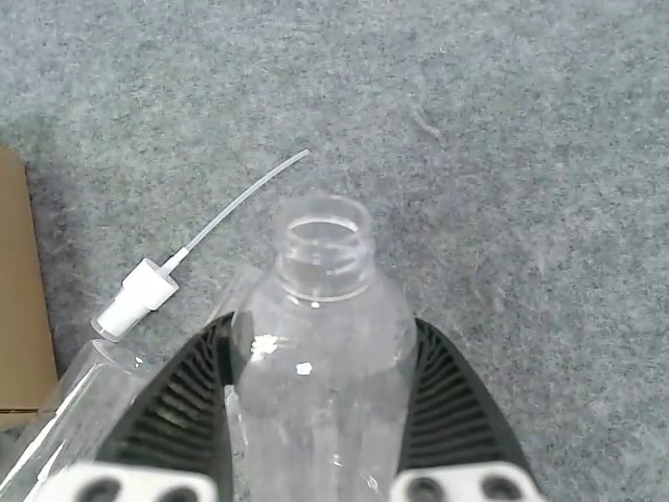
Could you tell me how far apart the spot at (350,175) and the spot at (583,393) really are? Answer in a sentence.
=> Measured in 3D, the distance from the spot at (350,175) to the spot at (583,393) is 156 mm.
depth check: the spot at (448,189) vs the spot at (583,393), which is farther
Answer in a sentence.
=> Of the two, the spot at (448,189) and the spot at (583,393), the farther is the spot at (448,189).
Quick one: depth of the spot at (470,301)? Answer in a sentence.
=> In camera coordinates, the spot at (470,301) has a depth of 236 mm.
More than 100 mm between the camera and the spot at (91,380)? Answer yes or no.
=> Yes.
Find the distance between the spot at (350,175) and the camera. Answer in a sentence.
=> From the viewpoint of this photo, the spot at (350,175) is 260 mm away.
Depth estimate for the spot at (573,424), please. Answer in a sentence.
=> In this image, the depth of the spot at (573,424) is roughly 216 mm.
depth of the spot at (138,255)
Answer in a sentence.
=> In camera coordinates, the spot at (138,255) has a depth of 261 mm.
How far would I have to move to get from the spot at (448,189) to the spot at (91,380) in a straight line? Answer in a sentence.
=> Going straight from the spot at (448,189) to the spot at (91,380) covers 210 mm.
